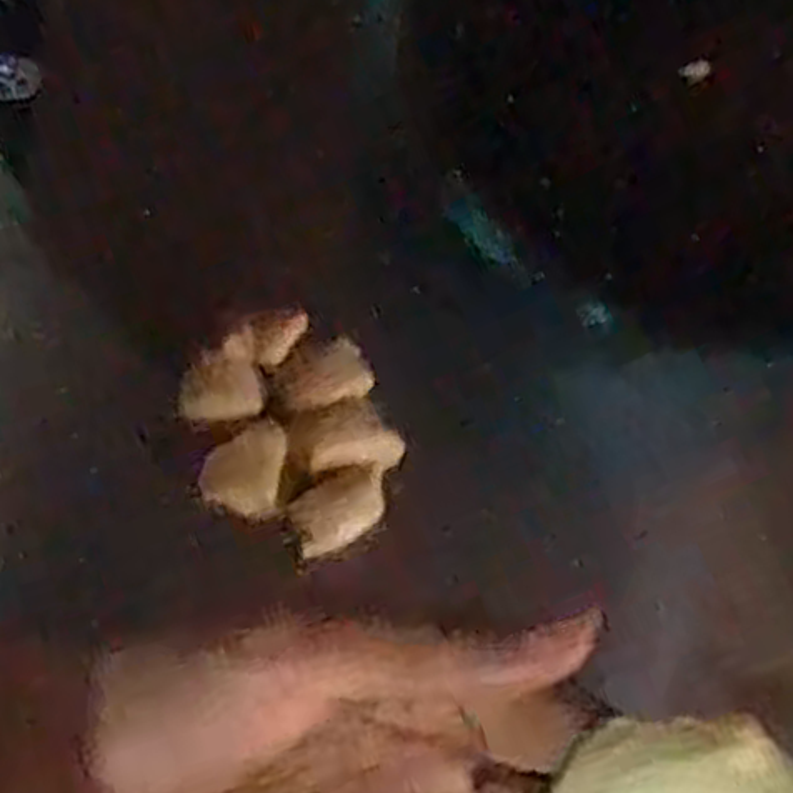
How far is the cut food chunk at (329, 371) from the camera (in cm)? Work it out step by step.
Opposite edges: (273, 397), (372, 368)
Physical size ≈ 4.9 cm
Size in the image = √((372 - 273)² + (397 - 368)²) = 103 px
Focal length ≈ 1170 px
Distance = focal length × physical size / size in the image = 1170 × 4.9 / 103 = 55.7 cm
